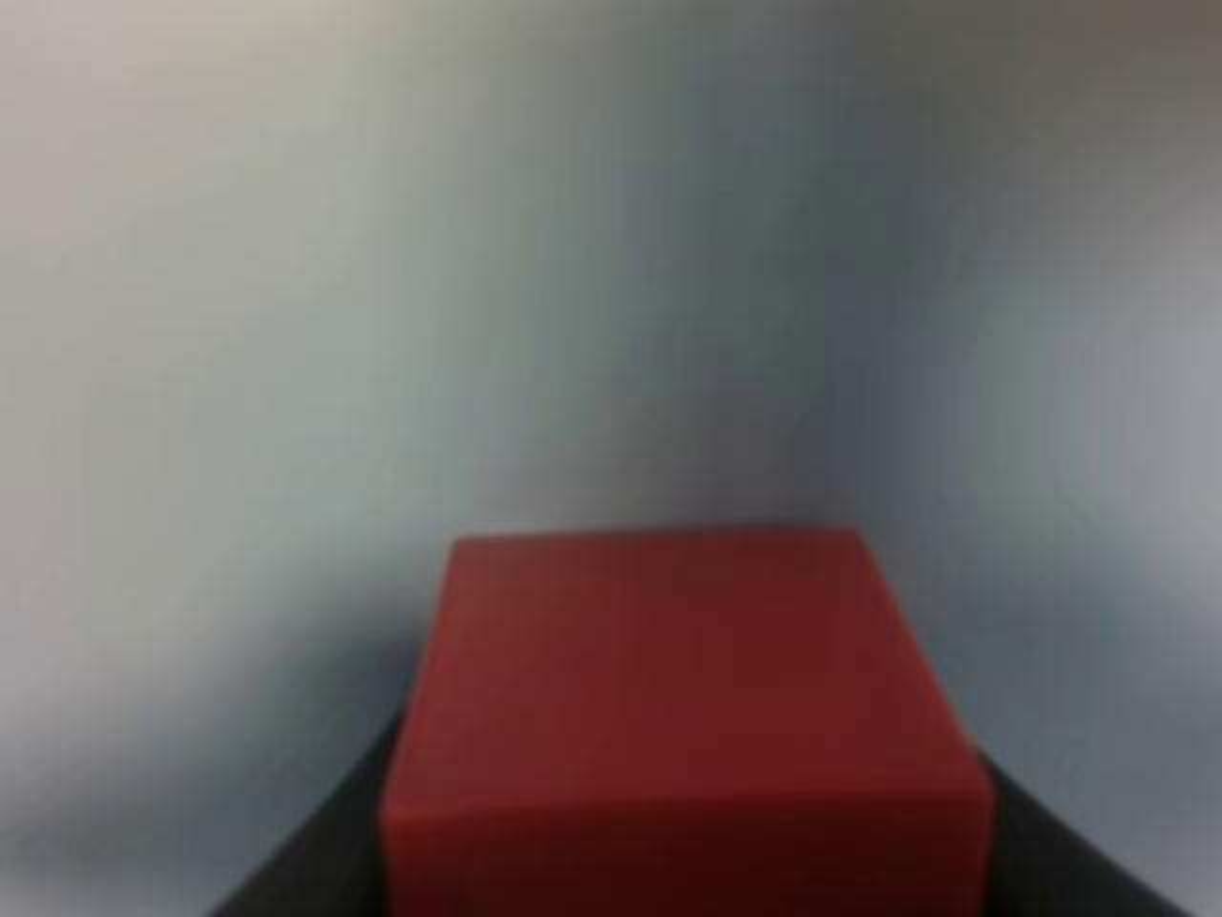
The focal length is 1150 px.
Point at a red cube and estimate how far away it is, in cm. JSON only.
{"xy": [678, 707], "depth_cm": 9.9}
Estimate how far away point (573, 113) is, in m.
0.102
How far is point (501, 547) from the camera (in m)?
0.119
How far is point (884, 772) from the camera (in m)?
0.092
